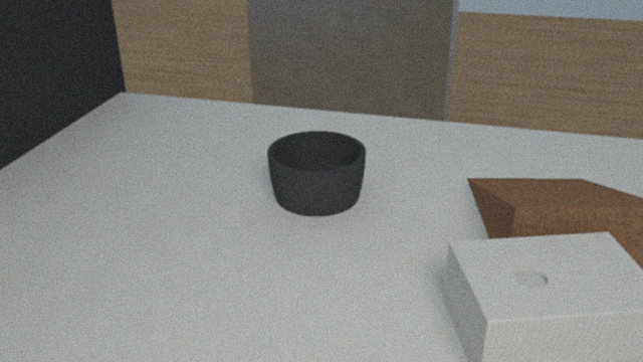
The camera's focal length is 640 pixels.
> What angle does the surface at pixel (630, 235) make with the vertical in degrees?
0 degrees.
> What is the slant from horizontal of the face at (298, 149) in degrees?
86 degrees.
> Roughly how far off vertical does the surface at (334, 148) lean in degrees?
4 degrees.
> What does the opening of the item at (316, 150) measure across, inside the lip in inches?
3.1 inches.
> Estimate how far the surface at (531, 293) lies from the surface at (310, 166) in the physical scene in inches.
11.1 inches.
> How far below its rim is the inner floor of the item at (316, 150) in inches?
1.5 inches.
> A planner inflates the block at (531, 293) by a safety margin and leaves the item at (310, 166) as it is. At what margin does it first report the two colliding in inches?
5.2 inches.
